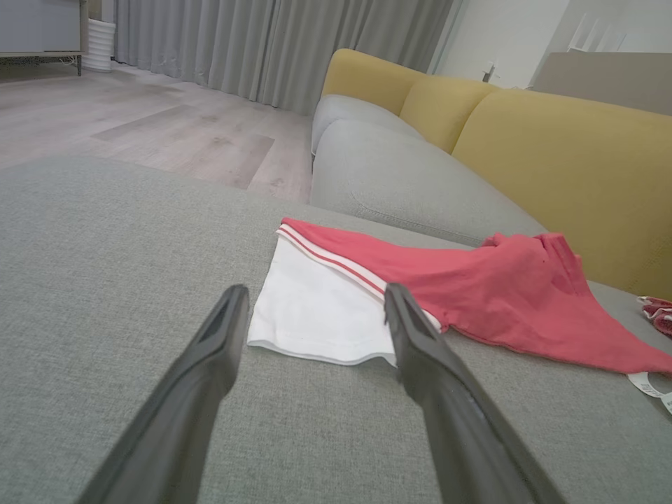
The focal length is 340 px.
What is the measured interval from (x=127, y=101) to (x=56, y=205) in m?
2.318

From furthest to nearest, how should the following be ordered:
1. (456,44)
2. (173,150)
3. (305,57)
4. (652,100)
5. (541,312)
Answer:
(305,57) → (456,44) → (173,150) → (652,100) → (541,312)

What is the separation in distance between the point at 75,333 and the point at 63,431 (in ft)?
0.198

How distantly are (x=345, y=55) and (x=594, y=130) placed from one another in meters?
2.211

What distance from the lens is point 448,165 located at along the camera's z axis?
1.177 m

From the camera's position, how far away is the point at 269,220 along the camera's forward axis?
381 mm

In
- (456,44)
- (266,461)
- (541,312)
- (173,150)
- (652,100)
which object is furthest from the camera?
(456,44)

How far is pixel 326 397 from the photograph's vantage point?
203 millimetres

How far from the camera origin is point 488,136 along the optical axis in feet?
4.587

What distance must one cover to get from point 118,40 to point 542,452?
433.1cm

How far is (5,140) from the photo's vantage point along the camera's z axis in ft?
3.881

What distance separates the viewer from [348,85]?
8.897ft

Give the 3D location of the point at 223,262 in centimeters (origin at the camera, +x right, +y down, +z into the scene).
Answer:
(-9.5, 0.9, 28.3)

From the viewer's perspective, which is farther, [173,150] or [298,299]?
[173,150]

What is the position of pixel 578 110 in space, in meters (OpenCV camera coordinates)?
(0.686, -0.400, 1.007)

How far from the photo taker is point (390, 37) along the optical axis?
132.51 inches

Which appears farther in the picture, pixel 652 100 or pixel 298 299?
pixel 652 100

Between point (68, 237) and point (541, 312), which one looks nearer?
point (68, 237)

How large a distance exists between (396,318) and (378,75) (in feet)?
9.613

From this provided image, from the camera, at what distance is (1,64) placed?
2061 millimetres

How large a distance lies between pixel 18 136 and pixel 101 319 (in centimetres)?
158.1

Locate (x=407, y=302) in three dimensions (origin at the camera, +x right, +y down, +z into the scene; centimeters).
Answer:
(2.0, 1.4, 9.8)

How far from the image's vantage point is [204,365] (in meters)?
0.074
